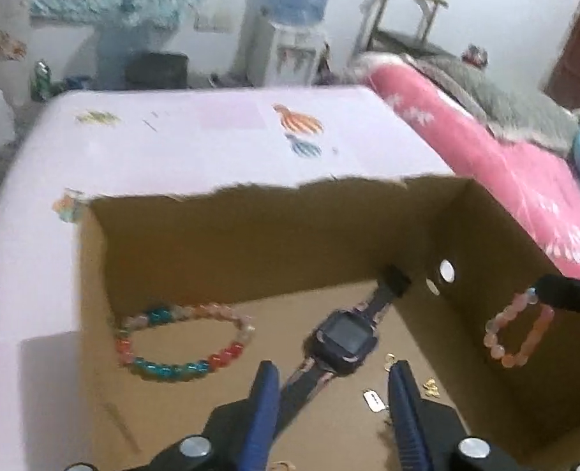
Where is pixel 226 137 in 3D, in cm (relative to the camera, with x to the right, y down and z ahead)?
(-7.1, -10.9, 42.4)

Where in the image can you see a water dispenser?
(293, 17)

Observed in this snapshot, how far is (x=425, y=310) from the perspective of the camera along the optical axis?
0.28m

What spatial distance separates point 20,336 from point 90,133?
9.96 inches

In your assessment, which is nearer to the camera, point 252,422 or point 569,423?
point 252,422

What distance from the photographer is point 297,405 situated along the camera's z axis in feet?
0.67

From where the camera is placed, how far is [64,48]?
1.25 metres

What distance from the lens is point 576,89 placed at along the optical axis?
1941mm

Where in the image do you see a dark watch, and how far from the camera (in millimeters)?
[346,339], 235 millimeters

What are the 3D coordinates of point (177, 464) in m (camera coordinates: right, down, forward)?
(-0.023, 0.044, 0.066)

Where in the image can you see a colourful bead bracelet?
(184, 339)

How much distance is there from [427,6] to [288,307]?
1.95 metres

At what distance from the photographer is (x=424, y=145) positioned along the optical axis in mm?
480

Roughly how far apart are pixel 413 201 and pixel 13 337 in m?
0.28

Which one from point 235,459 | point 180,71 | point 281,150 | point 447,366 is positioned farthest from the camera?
point 180,71

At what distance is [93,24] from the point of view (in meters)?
1.24

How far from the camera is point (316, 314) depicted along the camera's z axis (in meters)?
0.26

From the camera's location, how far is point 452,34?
1.80m

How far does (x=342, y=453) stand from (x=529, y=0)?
2567 millimetres

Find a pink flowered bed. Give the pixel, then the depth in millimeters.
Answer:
[488, 150], 464 millimeters

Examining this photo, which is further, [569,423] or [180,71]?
[180,71]

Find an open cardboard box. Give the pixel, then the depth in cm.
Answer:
[550, 349], 20.0 cm
